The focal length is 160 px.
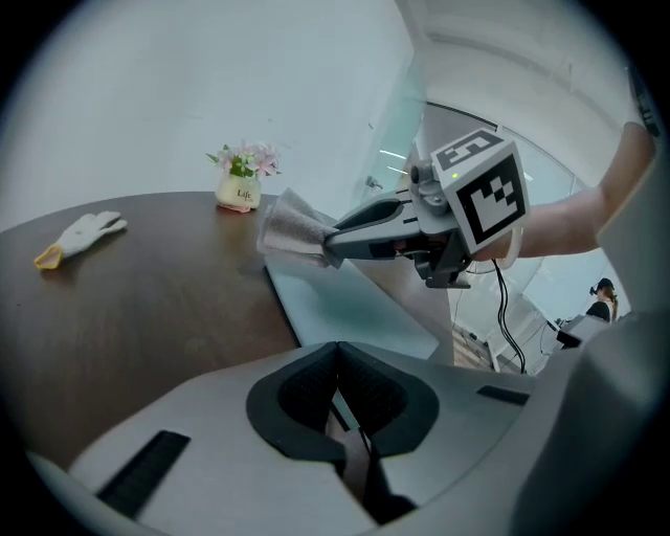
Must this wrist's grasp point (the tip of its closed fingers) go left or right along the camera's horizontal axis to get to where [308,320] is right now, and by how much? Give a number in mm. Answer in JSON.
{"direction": "left", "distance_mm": 38}

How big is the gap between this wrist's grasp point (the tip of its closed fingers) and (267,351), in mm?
74

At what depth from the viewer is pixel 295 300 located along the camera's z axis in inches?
6.79

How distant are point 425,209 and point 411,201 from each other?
0.032 metres

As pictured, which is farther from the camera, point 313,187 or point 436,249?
point 313,187

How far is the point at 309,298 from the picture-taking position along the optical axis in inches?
7.22

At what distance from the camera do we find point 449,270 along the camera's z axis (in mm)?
132

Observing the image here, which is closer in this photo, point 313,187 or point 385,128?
point 313,187

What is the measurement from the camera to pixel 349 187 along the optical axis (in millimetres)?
1217

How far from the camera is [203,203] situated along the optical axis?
0.353 meters

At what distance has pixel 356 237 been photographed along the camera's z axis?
0.156 meters

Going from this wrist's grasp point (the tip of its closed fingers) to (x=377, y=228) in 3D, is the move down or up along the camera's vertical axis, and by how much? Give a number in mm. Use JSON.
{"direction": "up", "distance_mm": 90}

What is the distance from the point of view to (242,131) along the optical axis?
43.7 centimetres

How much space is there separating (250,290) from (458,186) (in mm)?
221

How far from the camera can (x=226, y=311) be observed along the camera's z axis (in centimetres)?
13.9

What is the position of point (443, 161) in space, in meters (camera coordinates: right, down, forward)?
(0.089, -0.089, 0.105)

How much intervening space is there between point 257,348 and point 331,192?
112.3 cm

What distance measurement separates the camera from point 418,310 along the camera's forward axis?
0.862ft

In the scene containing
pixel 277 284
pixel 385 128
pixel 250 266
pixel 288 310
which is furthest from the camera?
pixel 385 128

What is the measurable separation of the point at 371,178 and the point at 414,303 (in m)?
1.246

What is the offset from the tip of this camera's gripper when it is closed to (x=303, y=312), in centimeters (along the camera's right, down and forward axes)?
(-4.5, -0.5, 5.2)

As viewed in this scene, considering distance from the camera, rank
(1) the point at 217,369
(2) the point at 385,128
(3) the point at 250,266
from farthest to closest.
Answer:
(2) the point at 385,128 → (3) the point at 250,266 → (1) the point at 217,369

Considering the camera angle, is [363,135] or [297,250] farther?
[363,135]

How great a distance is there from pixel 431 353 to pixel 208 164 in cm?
79.4

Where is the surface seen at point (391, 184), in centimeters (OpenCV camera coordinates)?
(63.7, -98.4, 172.6)

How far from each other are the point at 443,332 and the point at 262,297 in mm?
287

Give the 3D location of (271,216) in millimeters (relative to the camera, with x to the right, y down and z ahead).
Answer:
(-66, -50, 147)
